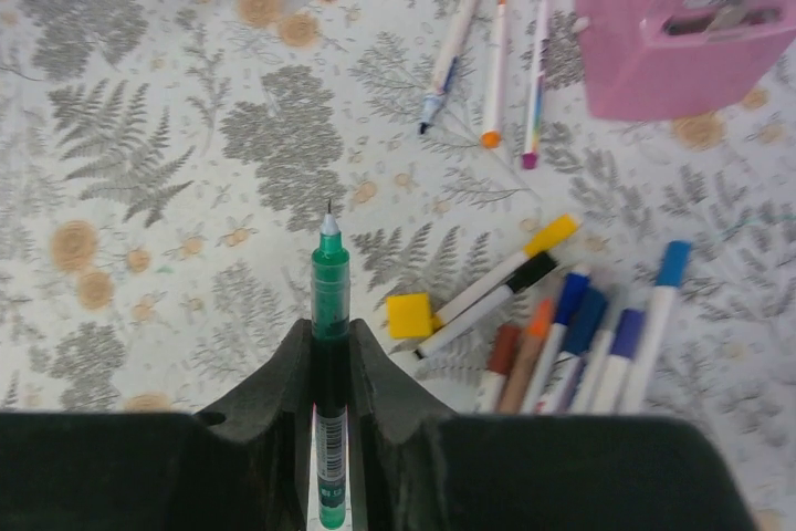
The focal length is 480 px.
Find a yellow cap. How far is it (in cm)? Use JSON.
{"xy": [557, 231], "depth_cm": 29.6}
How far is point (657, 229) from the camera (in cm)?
29.7
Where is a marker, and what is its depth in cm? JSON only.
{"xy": [678, 248], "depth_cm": 28.5}
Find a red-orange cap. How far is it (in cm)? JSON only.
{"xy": [509, 331], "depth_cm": 29.2}
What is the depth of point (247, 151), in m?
0.354
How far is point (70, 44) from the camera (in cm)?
40.0
